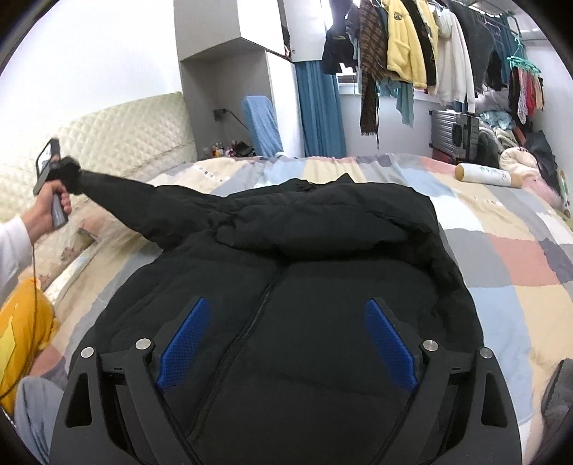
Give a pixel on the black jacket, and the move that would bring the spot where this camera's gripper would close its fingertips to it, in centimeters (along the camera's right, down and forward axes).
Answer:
[322, 250], offset (5.4, -1.9, 18.0)

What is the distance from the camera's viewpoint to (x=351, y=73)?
61.48 inches

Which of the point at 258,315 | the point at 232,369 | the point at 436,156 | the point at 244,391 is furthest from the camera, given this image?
the point at 436,156

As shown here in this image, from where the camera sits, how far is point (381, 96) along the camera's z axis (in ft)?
5.46

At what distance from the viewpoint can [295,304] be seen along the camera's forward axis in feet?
0.83

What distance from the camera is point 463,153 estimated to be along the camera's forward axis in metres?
1.24

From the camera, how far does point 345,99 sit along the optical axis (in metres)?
1.80

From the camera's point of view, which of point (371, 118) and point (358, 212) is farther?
point (371, 118)

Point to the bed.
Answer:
(519,258)

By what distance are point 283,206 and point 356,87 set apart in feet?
6.67

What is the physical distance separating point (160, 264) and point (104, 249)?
29.9cm

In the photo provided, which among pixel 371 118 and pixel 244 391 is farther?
pixel 371 118

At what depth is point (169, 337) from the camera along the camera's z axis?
0.244ft

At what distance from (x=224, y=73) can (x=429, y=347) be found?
1753 mm

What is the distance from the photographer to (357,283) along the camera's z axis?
0.887 ft

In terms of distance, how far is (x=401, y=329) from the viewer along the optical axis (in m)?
0.08

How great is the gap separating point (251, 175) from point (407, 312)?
72.8 centimetres

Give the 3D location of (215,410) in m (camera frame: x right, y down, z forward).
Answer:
(-0.061, 0.152, 0.143)

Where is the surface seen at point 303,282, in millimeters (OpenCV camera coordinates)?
(25, 58, 285)
